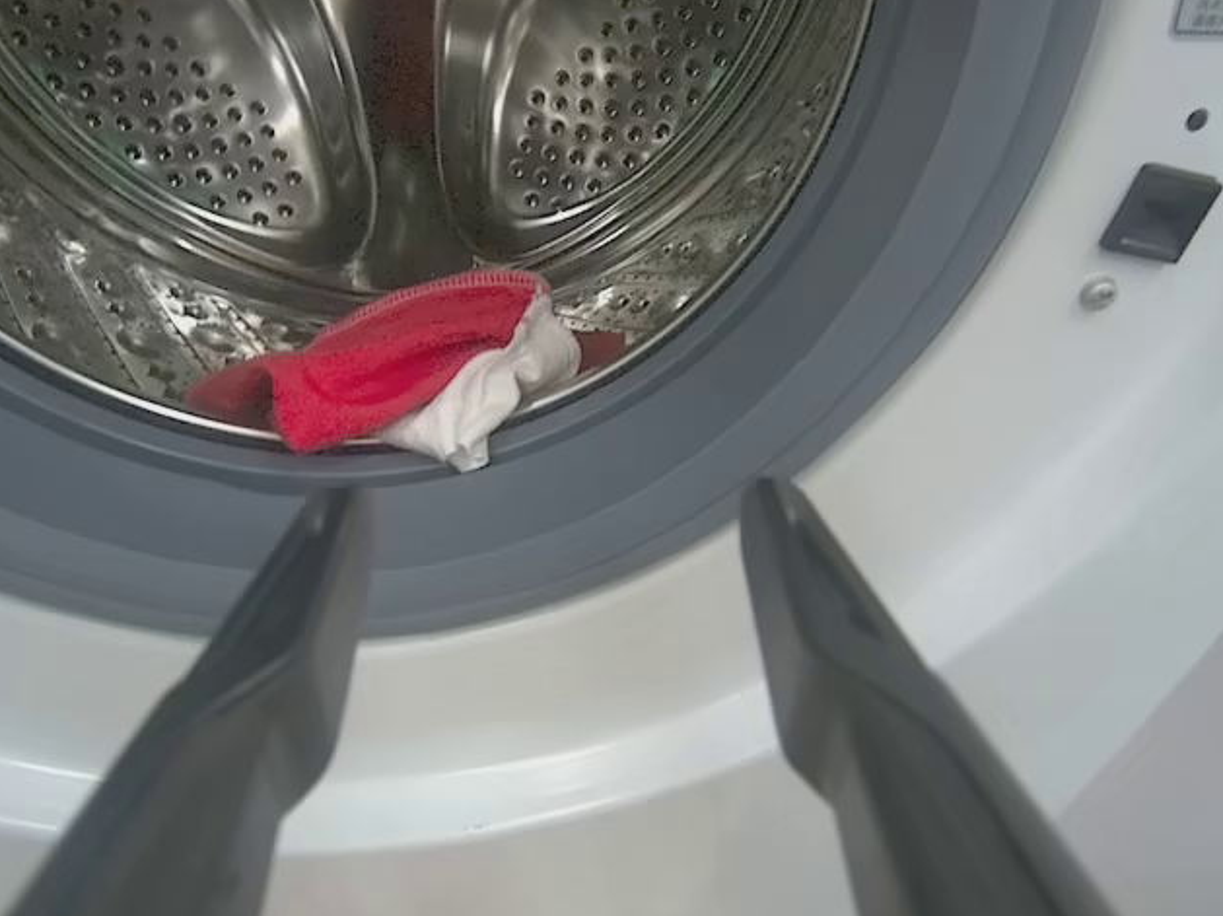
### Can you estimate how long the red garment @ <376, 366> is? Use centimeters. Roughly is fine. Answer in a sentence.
I'd guess 10 centimetres.

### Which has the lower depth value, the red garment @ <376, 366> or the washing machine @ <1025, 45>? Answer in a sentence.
The washing machine sits closer.

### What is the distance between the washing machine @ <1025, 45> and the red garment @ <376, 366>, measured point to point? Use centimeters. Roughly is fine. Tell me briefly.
Straight line: 20 centimetres.

